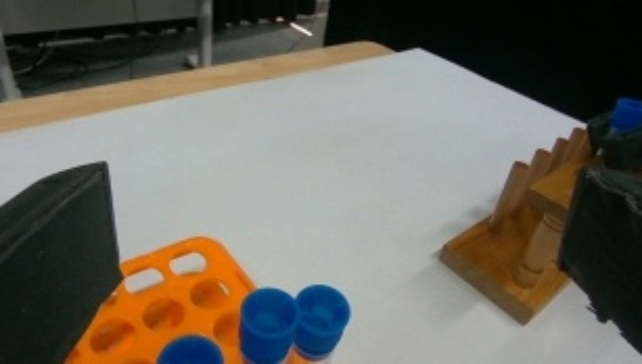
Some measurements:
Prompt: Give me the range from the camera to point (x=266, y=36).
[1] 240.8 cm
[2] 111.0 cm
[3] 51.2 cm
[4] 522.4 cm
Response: 1

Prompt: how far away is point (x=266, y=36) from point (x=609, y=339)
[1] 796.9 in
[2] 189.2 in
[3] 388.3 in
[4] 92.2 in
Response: 4

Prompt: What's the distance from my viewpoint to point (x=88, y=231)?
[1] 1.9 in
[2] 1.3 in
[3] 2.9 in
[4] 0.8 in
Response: 3

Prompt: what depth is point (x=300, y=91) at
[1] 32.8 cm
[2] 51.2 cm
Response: 2

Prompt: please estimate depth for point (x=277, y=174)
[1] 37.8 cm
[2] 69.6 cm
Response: 1

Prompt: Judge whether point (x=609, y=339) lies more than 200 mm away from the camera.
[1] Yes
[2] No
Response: 1

